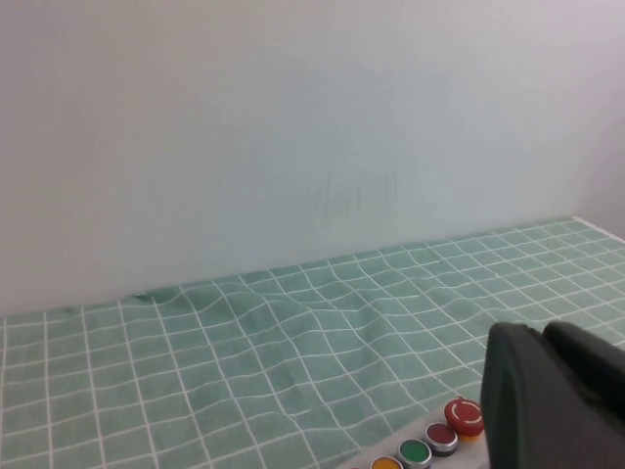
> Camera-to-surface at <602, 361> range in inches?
around 3.8 inches
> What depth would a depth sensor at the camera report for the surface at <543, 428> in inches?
around 3.1 inches
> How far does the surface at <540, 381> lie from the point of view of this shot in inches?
around 3.6 inches
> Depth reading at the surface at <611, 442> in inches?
around 3.0 inches
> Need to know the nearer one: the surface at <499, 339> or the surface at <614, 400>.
the surface at <614, 400>
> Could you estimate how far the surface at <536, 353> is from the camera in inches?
around 3.9 inches
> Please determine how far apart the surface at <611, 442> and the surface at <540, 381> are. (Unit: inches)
around 0.7 inches
